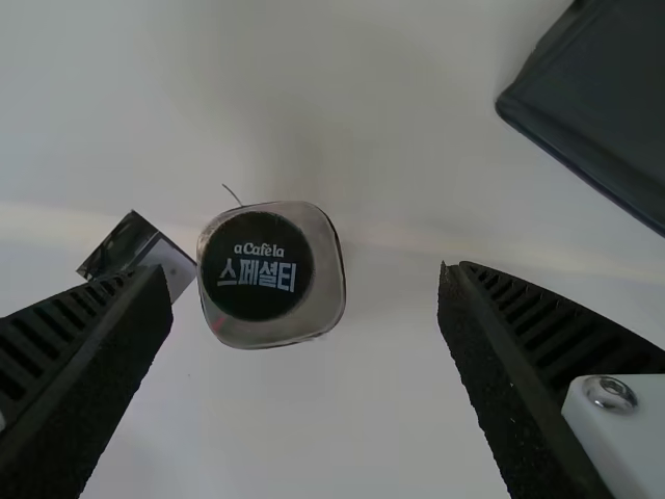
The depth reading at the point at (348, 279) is 30.3 centimeters.
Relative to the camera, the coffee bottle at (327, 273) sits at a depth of 17.3 centimeters.
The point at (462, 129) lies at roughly 32.2 centimeters from the camera.
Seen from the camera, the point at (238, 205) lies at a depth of 30.5 centimeters.
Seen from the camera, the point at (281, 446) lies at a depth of 28.7 centimeters.
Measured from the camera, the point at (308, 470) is 28.5 centimeters away.
